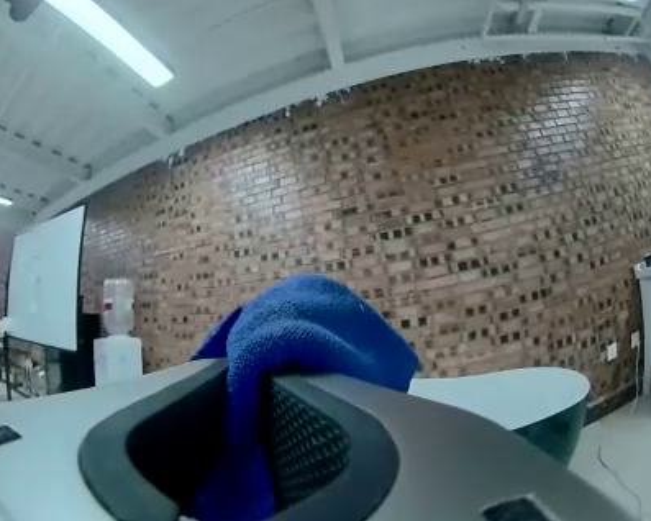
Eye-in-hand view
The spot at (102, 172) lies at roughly 231.0 centimeters from the camera.
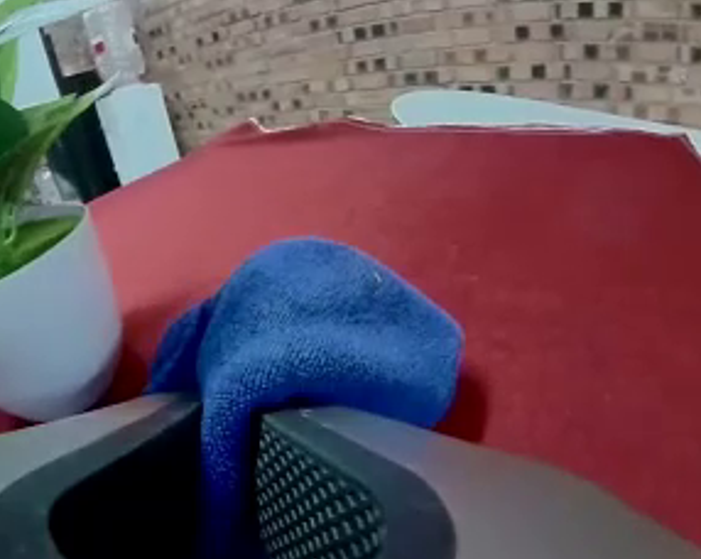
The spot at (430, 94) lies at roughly 114.3 centimeters from the camera.
